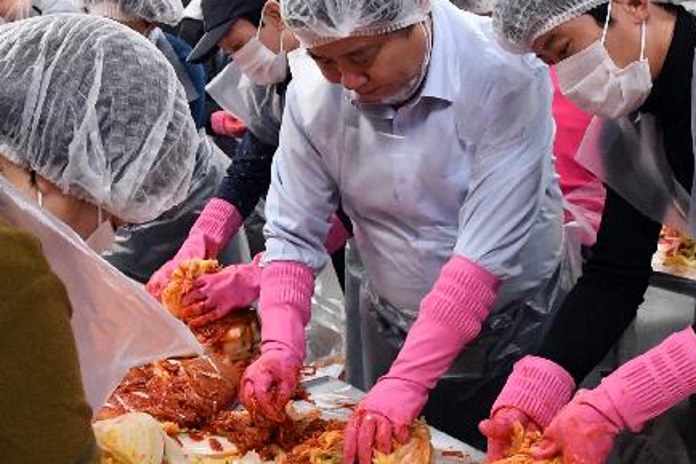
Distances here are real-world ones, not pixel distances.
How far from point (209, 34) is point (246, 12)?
0.15 metres

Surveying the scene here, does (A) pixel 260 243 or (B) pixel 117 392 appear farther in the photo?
(A) pixel 260 243

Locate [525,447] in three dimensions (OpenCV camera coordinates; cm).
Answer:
(35, 42, 204)

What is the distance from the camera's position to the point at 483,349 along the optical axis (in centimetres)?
291

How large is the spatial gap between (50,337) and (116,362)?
515mm

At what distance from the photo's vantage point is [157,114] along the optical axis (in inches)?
57.6

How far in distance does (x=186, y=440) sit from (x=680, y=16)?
1413 mm

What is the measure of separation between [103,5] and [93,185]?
3883mm

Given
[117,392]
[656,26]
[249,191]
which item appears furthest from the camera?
[249,191]

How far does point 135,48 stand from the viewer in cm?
145

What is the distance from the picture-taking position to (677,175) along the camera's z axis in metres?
2.21

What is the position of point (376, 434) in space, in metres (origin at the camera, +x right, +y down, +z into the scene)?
(0.06, 0.43, 2.21)

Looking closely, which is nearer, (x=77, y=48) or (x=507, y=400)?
(x=77, y=48)

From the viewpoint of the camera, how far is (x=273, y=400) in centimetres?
240

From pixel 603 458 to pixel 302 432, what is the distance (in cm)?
73

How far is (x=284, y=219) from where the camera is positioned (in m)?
2.76

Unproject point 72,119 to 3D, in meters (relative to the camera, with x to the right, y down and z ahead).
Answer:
(-0.37, -0.15, 1.39)

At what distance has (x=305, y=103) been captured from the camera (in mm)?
2697

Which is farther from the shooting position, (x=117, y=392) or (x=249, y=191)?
(x=249, y=191)

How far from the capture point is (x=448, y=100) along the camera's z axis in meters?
2.51

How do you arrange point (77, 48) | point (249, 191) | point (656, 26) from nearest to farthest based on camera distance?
1. point (77, 48)
2. point (656, 26)
3. point (249, 191)

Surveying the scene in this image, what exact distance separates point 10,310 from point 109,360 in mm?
555

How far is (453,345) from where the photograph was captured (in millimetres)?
2405
